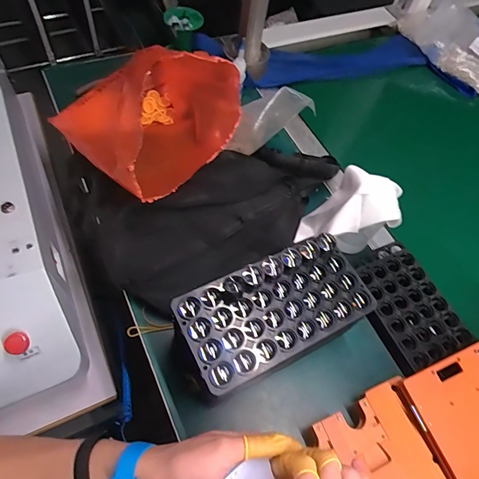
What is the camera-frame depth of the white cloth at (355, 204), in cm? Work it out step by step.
Edge pixels: (299, 224), (401, 214)
Real size across the view ≈ 13.6 cm
Size in pixels = sqrt((401 - 299)^2 + (224 - 214)^2) = 102 px
Focal length ≈ 370 px
Depth = focal length * real size / size in pixels = 370 * 13.6 / 102 = 49.3 cm
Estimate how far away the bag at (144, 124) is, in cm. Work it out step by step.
Edge pixels: (96, 167), (227, 60)
Real size across the view ≈ 23.7 cm
Size in pixels = sqrt((227 - 96)^2 + (167 - 60)^2) = 169 px
Depth = focal length * real size / size in pixels = 370 * 23.7 / 169 = 51.9 cm
